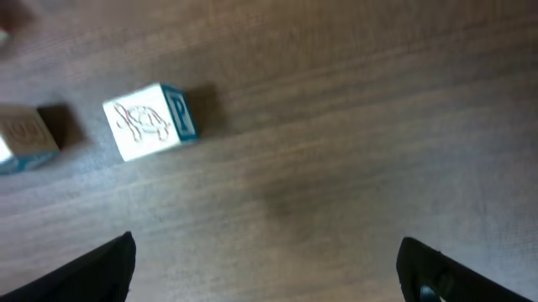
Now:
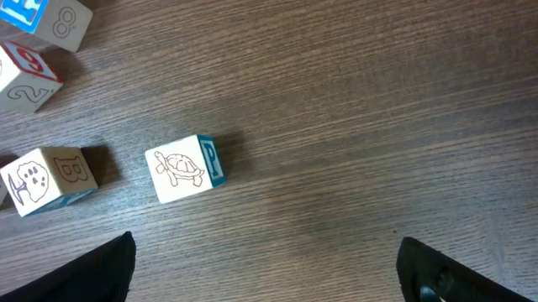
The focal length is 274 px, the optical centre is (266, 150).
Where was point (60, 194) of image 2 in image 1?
[11, 156]
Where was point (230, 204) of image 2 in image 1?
[205, 164]
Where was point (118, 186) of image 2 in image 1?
[83, 149]
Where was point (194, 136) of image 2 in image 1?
[157, 85]
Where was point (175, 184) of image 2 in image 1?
[138, 139]
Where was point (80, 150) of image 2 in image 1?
[35, 109]
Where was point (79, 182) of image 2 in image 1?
[35, 144]
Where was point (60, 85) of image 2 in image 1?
[7, 34]
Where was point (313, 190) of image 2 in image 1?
[292, 147]
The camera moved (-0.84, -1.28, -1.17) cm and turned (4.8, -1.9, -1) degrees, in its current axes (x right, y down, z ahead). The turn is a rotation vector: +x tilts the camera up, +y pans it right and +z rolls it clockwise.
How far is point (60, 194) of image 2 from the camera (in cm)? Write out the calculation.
Same point in image 1: (11, 156)
Lens distortion: small
Corrected for the turn = (11, 156) rotated by (-4.8, 1.9, 1) degrees = (26, 174)
Disparity in x = 26 - 60 = -34 px
Pixels from centre = 26 - 266 = -240 px
Depth = (focal length * move right - pixels from centre * move ahead) / disparity = (274 * (-0.84) - (-240) * (-1.17)) / (-34) = (-230.16 - 280.8) / (-34) = -510.96 / (-34) = 15.0 cm
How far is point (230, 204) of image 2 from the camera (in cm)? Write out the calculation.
Same point in image 1: (205, 164)
Lens distortion: small
Corrected for the turn = (205, 164) rotated by (-4.8, 1.9, 1) degrees = (214, 186)
Disparity in y = 186 - 204 = -18 px
Pixels from centre = 186 - 150 = 36 px
Depth = (focal length * move down - pixels from centre * move ahead) / disparity = (274 * (-1.28) - 36 * (-1.17)) / (-18) = (-350.72 - (-42.12)) / (-18) = -308.6 / (-18) = 17.1 cm
